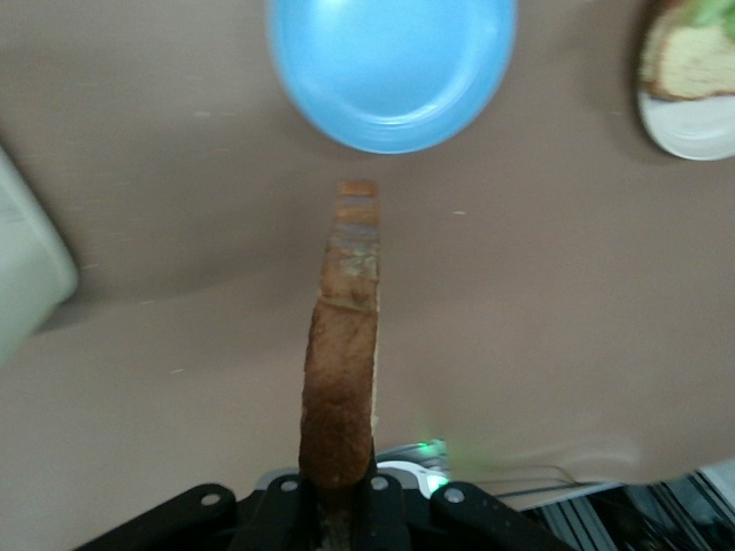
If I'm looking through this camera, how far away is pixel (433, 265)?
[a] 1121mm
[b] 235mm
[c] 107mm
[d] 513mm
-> [d] 513mm
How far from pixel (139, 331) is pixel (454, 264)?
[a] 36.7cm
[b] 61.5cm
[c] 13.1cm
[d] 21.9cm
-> [a] 36.7cm
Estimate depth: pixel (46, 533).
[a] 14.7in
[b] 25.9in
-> [b] 25.9in
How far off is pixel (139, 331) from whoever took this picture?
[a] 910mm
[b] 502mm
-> [b] 502mm
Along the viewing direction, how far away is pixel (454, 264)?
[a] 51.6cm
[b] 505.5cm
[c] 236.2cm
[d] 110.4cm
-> [a] 51.6cm
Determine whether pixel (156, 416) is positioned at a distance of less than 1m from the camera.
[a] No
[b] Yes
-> [b] Yes
